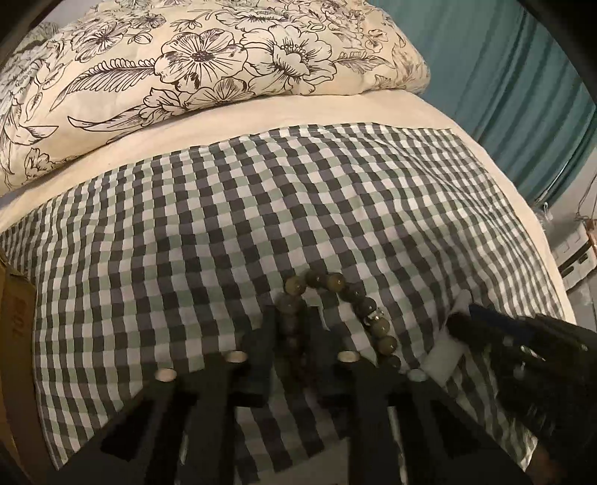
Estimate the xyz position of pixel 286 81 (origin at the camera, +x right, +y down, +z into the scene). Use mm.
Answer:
(-5, -224, 235)

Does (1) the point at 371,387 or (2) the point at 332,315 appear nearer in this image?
(1) the point at 371,387

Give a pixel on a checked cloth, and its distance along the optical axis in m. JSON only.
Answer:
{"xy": [261, 209], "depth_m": 0.153}

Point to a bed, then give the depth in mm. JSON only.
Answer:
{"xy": [231, 123], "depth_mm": 211}

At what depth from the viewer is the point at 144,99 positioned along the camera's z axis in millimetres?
165

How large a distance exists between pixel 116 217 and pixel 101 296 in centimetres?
6.7

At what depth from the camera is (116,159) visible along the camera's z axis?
0.175 m

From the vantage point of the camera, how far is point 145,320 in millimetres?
109

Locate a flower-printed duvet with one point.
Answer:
(209, 56)

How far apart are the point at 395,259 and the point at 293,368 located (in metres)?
0.096

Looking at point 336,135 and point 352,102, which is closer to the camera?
point 336,135

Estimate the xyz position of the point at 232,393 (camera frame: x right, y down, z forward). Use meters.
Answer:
(-0.019, 0.045, 0.064)

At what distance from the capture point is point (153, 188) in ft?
0.511

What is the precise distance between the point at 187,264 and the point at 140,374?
7.2cm

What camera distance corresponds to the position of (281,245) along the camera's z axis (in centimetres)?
14.1

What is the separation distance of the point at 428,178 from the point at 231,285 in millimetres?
196

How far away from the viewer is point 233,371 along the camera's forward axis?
0.071m

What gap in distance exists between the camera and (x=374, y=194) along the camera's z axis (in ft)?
0.543

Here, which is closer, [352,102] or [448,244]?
[448,244]

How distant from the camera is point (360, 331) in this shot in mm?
122
